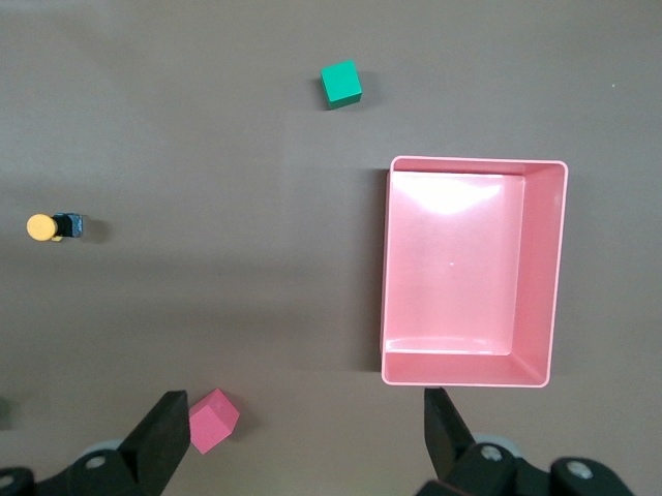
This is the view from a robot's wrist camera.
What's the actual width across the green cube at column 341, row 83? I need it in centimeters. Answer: 5.0
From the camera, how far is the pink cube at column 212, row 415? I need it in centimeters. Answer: 60.8
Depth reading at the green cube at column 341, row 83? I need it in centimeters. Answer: 58.2
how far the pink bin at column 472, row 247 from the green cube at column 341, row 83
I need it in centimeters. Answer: 32.8
